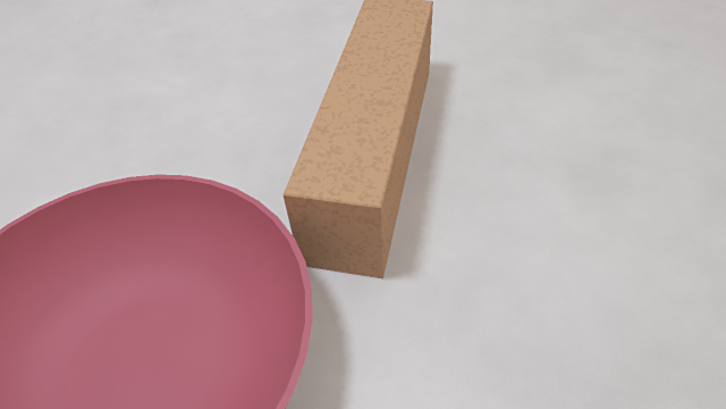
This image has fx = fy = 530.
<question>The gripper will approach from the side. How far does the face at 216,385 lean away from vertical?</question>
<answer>about 86 degrees</answer>
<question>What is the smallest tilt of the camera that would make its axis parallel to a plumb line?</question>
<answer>about 41 degrees</answer>
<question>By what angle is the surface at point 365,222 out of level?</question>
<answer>about 90 degrees</answer>
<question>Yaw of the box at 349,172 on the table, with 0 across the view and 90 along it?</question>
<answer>about 78 degrees</answer>
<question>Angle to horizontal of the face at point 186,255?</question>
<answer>about 36 degrees</answer>
